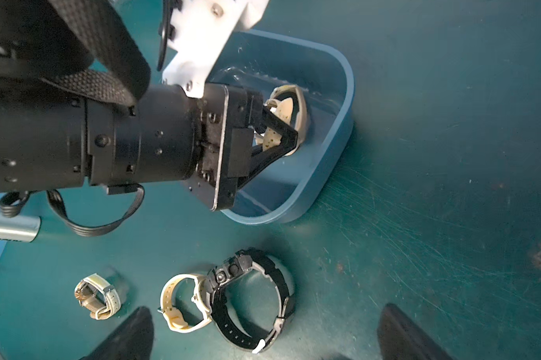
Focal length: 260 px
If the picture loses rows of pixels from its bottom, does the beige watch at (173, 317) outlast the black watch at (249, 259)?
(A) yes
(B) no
B
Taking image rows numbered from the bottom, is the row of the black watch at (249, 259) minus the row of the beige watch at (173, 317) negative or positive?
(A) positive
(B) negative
A
